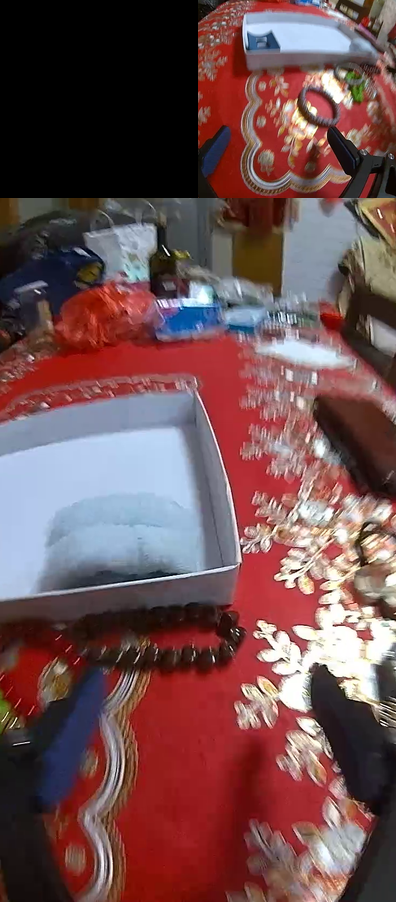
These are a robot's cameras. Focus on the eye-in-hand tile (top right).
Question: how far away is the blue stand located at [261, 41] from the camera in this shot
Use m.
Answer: 0.180 m.

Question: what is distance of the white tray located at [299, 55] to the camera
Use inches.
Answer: The white tray located at [299, 55] sits about 6.7 in away.

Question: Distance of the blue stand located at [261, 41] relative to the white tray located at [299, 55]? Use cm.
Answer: Around 7.4 cm.

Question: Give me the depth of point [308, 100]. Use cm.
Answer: Maybe 15.4 cm.

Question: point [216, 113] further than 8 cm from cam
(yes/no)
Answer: yes

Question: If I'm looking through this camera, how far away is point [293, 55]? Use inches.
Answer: Its depth is about 6.5 in.

